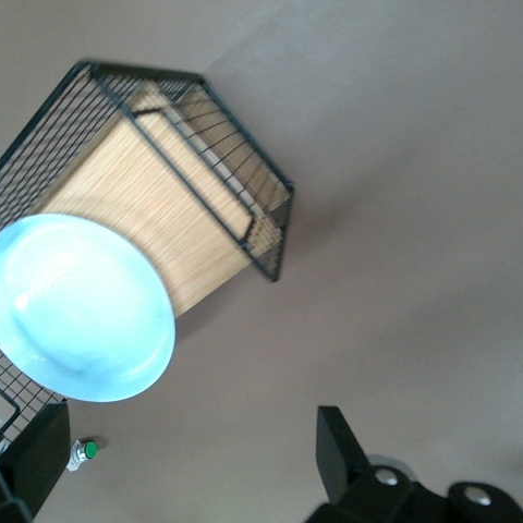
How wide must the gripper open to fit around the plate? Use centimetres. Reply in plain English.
My estimate is 18.3 cm.
